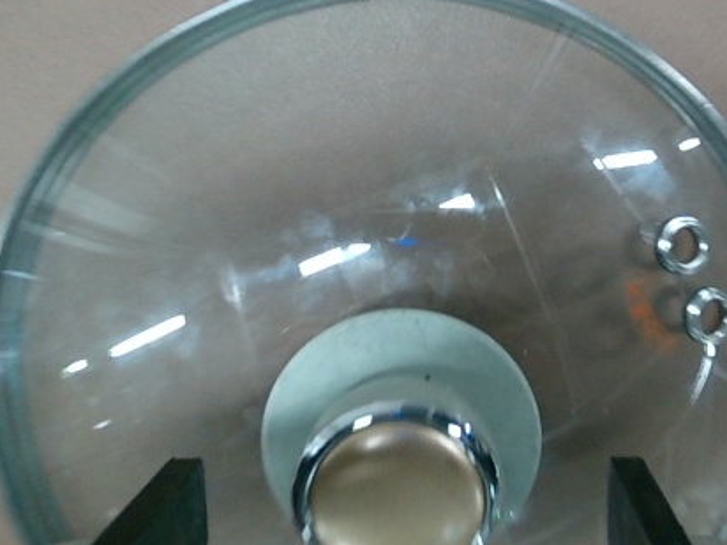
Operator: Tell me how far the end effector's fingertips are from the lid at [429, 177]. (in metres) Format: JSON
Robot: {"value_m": 0.080}
